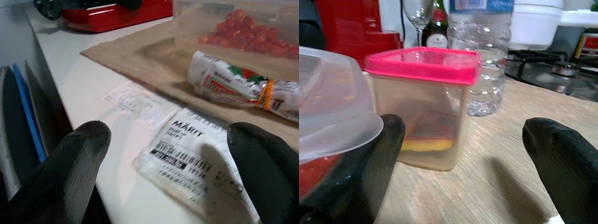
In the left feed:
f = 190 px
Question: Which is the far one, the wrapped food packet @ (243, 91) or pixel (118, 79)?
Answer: pixel (118, 79)

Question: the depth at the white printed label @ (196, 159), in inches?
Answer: approx. 4.8 inches

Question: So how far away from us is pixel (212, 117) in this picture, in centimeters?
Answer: approx. 15.1 centimeters

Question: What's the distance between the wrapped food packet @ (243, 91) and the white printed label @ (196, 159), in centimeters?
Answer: approx. 6.1 centimeters

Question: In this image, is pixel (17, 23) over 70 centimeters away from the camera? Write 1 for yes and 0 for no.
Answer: 0

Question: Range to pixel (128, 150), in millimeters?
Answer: approx. 133 millimeters

